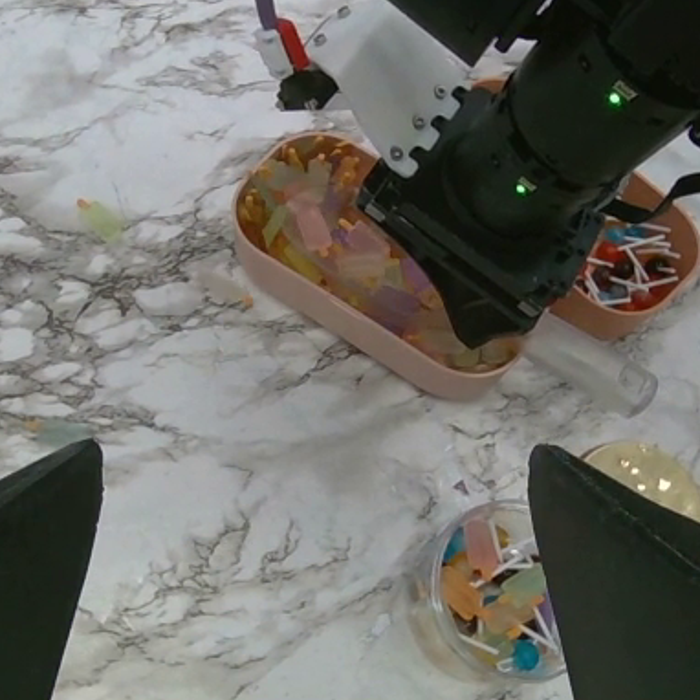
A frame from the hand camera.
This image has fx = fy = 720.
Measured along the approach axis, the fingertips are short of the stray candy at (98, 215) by 0.281 m.
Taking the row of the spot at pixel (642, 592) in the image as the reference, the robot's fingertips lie above it.
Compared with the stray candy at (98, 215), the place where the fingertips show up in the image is lower.
